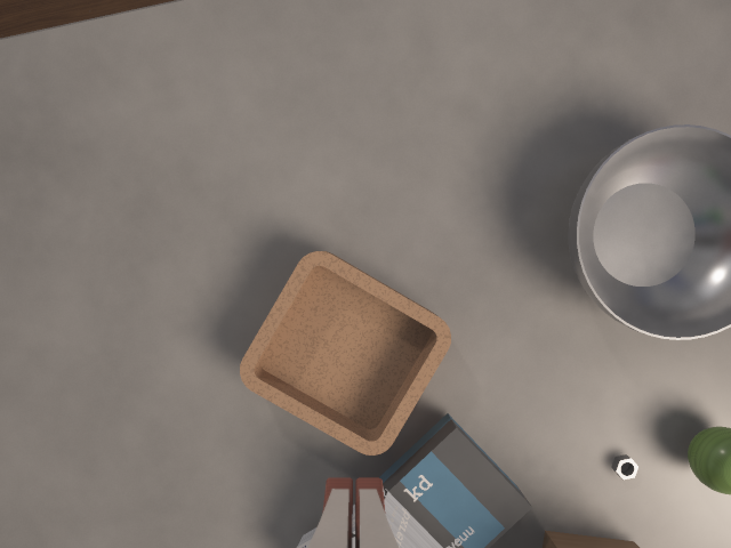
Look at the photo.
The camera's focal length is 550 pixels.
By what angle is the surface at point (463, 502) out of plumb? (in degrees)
90

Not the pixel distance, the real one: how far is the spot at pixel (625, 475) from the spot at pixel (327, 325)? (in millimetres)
213

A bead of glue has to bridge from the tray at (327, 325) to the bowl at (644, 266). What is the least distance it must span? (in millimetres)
80

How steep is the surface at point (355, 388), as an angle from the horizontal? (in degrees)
0

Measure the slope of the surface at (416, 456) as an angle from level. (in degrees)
89

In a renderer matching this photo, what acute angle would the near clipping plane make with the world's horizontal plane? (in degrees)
3

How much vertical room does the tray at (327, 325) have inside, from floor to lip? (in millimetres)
22

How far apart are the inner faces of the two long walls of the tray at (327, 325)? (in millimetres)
75

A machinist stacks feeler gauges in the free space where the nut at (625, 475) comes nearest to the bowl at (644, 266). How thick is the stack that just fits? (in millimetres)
87

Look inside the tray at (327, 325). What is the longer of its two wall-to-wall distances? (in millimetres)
84

